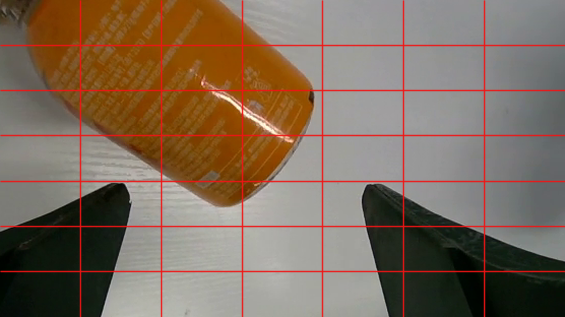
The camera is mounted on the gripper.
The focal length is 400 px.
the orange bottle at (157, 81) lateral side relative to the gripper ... left
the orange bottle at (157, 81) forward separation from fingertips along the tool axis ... 0.3 in
